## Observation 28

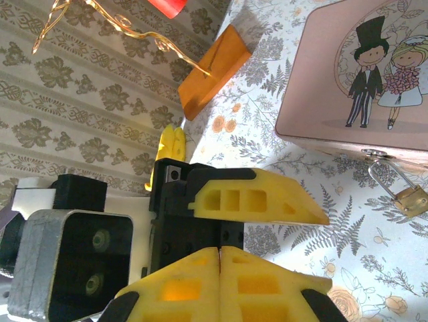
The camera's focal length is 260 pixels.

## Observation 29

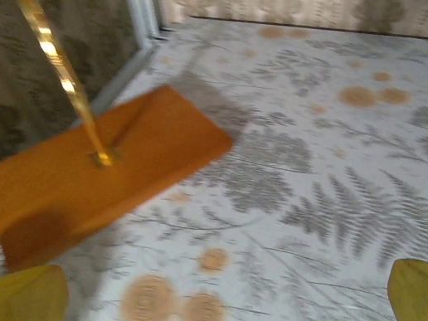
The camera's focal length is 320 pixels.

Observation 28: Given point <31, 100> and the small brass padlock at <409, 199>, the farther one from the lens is point <31, 100>.
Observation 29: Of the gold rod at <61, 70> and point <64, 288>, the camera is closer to point <64, 288>.
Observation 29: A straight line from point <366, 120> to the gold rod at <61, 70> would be 29 centimetres long.
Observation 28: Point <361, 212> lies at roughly 32 centimetres from the camera.
